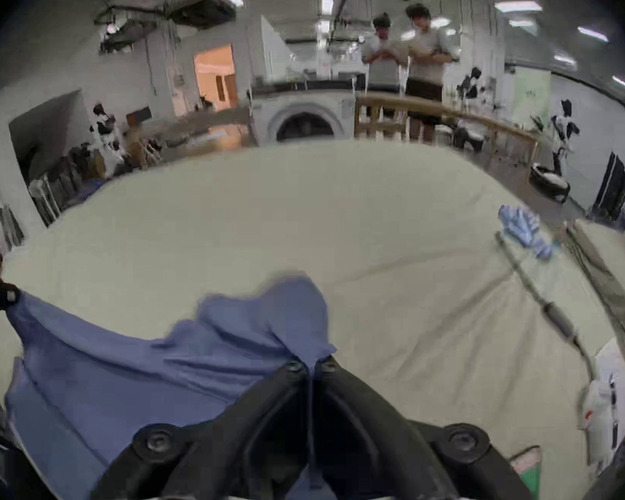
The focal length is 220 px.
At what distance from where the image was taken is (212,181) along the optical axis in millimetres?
555

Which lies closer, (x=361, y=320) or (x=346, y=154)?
(x=361, y=320)

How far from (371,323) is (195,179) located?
63.7cm

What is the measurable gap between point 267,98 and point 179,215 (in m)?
0.990

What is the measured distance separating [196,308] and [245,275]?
0.078 meters

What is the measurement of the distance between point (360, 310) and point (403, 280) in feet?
0.244

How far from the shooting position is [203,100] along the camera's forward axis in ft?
8.499

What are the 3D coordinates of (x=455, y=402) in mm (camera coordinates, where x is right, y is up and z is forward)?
(134, -141, 140)

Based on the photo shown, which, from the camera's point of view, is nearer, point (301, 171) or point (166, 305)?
point (166, 305)

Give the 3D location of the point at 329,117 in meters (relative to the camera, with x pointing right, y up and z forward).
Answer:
(0.101, 0.773, 1.115)

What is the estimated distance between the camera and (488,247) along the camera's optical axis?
29.3 centimetres

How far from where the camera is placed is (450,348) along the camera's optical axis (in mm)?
183

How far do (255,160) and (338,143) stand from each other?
32.1 centimetres

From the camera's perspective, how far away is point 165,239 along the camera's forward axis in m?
0.357

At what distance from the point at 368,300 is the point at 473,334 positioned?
0.133 metres

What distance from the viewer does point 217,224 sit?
0.378 meters

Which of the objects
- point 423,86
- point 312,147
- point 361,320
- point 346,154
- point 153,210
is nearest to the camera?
point 361,320

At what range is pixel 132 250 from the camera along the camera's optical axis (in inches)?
13.36

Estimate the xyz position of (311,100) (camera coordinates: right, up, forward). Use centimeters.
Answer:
(-0.2, 84.2, 104.0)

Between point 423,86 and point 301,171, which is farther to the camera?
point 423,86

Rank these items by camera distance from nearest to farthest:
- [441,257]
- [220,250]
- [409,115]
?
[441,257] < [220,250] < [409,115]

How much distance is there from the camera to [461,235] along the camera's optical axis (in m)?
0.319

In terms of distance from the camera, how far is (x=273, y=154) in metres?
0.697
